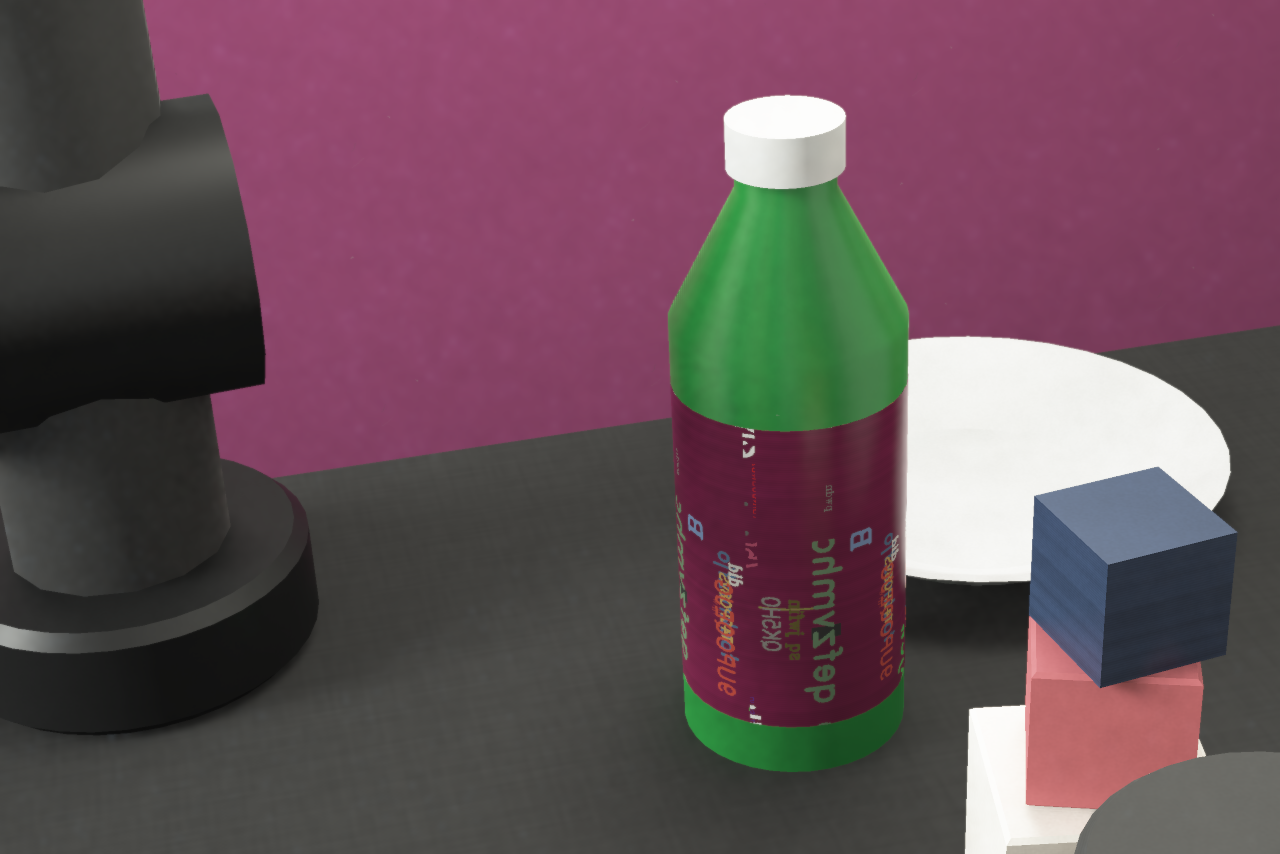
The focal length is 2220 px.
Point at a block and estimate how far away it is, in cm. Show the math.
Pixel: (1131, 575)
Edges: (1030, 600), (1235, 552)
Apparent span = sqrt((1235 - 1030)**2 + (600 - 552)**2) = 211 px
Real span ~ 4.3 cm
Depth = focal length * real span / apparent span = 2220 * 4.3 / 211 = 45.2 cm
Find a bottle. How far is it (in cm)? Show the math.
Pixel: (790, 457)
Edges: (788, 96), (788, 771)
Apparent span = 771 - 96 = 675 px
Real span ~ 18.3 cm
Depth = focal length * real span / apparent span = 2220 * 18.3 / 675 = 60.2 cm
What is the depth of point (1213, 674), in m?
0.638
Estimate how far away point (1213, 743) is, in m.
0.610
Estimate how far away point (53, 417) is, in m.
0.610
